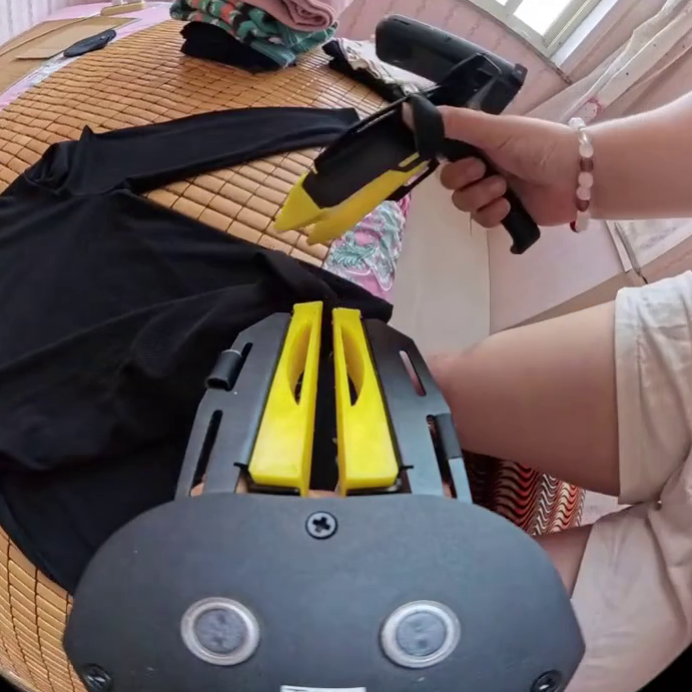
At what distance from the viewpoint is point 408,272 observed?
991mm

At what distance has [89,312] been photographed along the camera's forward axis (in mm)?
184

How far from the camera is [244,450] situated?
66 millimetres

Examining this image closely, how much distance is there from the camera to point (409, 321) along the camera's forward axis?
944mm

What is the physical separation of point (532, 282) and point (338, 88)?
0.94m

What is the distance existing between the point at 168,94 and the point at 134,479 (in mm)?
536

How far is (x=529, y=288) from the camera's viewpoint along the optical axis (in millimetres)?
936

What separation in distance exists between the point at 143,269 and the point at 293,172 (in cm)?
22.2

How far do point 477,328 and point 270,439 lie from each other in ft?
3.64

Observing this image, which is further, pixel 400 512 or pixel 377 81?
pixel 377 81

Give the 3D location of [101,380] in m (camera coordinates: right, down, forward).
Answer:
(-0.195, 0.035, 0.175)

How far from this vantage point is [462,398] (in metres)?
0.30

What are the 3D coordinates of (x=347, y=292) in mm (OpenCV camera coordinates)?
(1, -55, 292)

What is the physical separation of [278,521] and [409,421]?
0.04 meters

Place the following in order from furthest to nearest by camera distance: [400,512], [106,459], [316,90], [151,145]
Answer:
[316,90], [151,145], [106,459], [400,512]

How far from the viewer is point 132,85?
25.6 centimetres

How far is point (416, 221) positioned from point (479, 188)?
40.76 inches

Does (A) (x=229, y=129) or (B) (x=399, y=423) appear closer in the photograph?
(B) (x=399, y=423)

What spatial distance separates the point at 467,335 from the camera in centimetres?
101.6

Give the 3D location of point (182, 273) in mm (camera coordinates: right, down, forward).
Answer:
(-150, -63, 226)

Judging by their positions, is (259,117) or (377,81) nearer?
(259,117)

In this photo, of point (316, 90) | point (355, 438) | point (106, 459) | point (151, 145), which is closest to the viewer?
point (355, 438)

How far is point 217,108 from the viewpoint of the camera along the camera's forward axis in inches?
11.91
